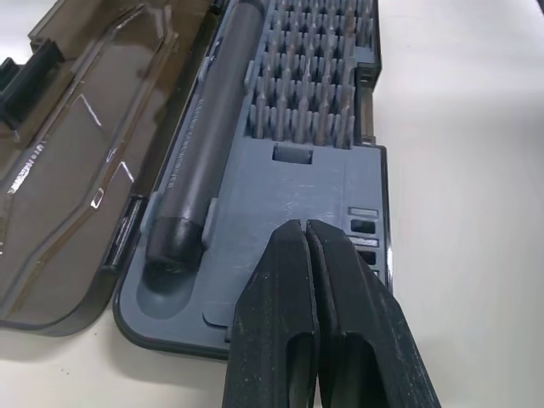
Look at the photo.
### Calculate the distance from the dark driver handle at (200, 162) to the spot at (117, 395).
approximately 74 millimetres

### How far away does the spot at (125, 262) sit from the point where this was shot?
approximately 108 millimetres

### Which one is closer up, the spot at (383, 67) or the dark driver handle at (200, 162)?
the dark driver handle at (200, 162)

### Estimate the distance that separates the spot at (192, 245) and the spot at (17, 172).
approximately 82 millimetres

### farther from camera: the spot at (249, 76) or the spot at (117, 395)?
the spot at (249, 76)

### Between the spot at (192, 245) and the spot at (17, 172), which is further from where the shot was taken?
the spot at (17, 172)

